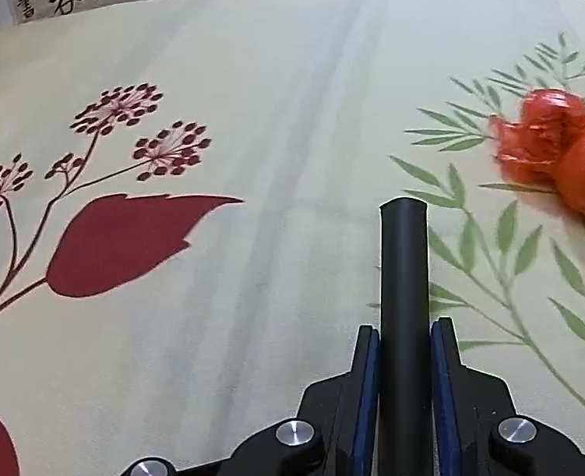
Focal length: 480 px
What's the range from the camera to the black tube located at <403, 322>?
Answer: Roughly 12.2 cm
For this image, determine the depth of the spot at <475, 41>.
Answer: Roughly 26.6 cm
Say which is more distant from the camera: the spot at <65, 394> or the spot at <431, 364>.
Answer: The spot at <65, 394>
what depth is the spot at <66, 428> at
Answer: Roughly 13.3 cm
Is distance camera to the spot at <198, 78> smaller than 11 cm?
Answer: No
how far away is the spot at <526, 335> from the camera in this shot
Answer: Roughly 13.2 cm
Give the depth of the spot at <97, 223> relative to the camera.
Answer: Roughly 19.3 cm
